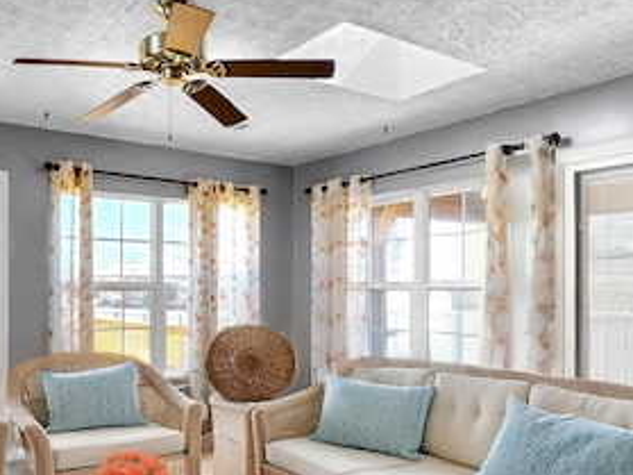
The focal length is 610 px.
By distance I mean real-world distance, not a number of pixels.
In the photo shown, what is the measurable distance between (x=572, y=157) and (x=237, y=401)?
98.2 inches

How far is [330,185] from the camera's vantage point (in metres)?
5.29

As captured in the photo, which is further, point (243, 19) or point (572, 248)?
point (572, 248)

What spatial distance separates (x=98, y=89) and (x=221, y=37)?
3.36ft

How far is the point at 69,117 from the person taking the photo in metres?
3.93

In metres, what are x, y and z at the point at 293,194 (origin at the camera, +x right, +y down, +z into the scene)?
(-0.26, -0.39, 5.80)

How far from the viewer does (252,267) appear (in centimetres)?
524

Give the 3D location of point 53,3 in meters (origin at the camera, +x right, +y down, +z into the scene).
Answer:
(-1.07, -0.96, 2.36)

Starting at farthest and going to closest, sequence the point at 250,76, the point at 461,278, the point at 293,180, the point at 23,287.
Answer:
the point at 293,180 > the point at 461,278 > the point at 23,287 > the point at 250,76

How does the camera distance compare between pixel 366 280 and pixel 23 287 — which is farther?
pixel 366 280

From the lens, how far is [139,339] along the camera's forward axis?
15.5 feet

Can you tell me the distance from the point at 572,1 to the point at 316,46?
1.04m

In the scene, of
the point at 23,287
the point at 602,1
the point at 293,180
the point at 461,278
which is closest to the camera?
the point at 602,1

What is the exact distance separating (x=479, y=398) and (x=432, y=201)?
6.53 ft

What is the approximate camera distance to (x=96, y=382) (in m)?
3.46

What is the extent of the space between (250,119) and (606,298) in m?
2.38

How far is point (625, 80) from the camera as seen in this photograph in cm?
390

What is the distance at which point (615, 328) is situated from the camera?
13.0 ft

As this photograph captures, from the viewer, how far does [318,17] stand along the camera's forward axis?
272 centimetres

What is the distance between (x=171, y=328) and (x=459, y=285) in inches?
86.9

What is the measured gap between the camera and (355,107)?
416 cm

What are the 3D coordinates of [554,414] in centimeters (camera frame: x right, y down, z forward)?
(95, 75, 284)

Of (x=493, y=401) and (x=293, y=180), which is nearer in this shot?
(x=493, y=401)
